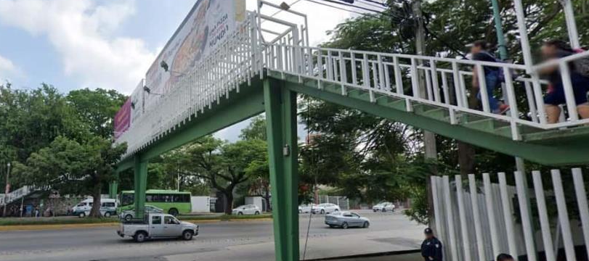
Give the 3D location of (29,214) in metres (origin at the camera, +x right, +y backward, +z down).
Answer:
(-23.67, -33.78, 7.49)

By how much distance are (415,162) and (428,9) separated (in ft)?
15.1

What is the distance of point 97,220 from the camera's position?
2547cm

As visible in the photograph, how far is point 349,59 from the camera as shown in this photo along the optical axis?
7.10 meters

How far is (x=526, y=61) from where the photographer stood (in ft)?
14.2

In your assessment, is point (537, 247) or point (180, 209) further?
point (180, 209)

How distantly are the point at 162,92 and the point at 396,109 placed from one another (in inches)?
588

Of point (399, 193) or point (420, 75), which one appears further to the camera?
point (399, 193)

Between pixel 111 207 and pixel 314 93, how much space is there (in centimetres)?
3266

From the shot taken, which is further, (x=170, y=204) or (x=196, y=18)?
(x=170, y=204)

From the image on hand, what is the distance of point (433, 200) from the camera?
23.4 ft

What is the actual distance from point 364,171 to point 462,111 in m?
6.20

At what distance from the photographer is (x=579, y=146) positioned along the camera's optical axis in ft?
14.8

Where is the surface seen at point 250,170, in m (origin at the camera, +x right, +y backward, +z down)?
(-2.92, -25.60, 2.69)

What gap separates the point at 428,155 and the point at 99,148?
76.1 ft

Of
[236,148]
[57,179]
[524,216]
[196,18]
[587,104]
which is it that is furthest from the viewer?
[236,148]

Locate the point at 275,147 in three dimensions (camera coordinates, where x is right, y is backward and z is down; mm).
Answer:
(-458, -9255, 412)

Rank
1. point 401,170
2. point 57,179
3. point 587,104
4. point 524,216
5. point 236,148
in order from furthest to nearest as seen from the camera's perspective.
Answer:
point 236,148
point 57,179
point 401,170
point 524,216
point 587,104

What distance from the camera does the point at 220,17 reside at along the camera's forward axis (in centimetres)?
1227

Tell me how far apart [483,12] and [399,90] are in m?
5.06

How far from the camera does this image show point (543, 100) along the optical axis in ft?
14.9

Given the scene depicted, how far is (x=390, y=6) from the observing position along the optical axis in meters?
9.29

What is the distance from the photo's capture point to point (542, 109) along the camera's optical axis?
14.4 ft
